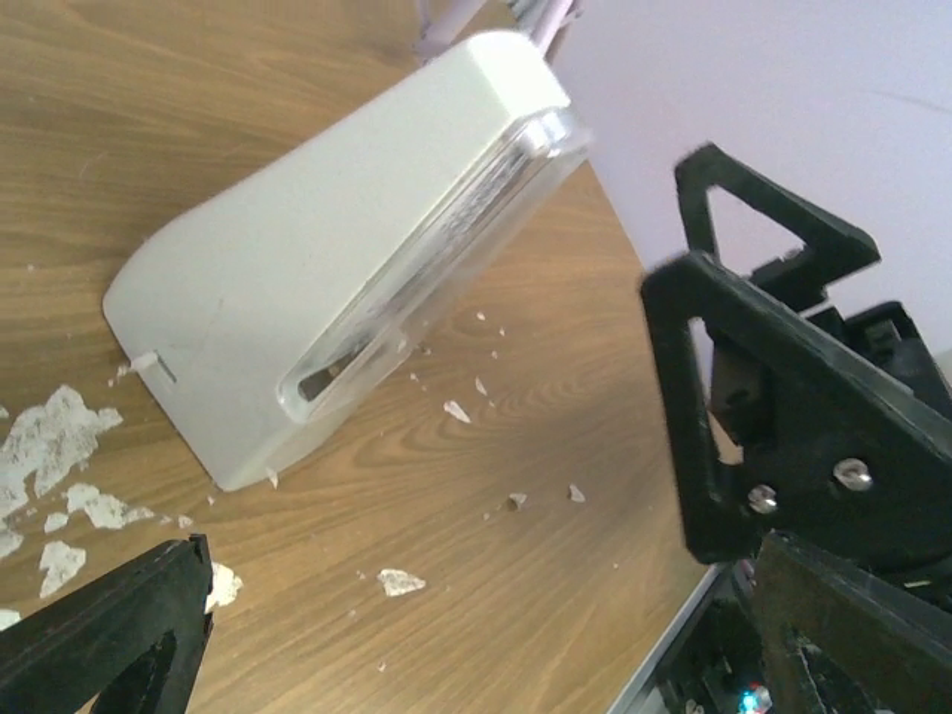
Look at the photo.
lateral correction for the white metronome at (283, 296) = Left.
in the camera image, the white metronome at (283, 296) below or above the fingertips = Above.
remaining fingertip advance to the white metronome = 0.119 m.
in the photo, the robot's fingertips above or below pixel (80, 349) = Below.
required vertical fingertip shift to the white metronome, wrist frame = 0.006 m up.
